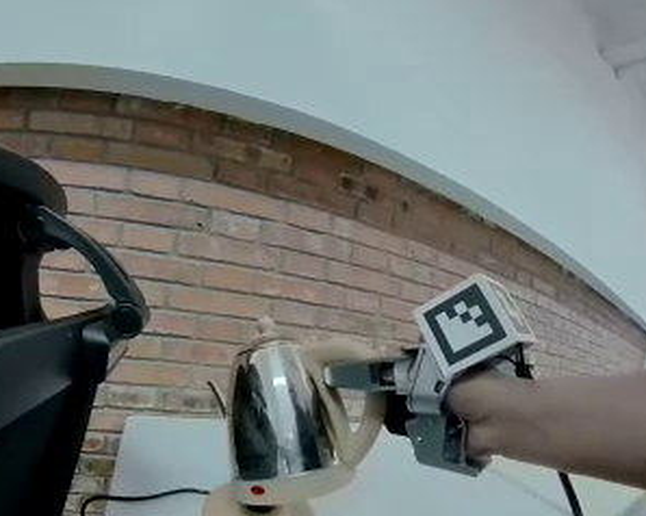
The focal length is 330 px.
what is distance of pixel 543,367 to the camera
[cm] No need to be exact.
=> Roughly 133 cm.
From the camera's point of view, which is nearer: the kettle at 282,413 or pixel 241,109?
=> The kettle at 282,413.
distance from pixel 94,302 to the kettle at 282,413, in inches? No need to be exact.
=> Roughly 21 in.
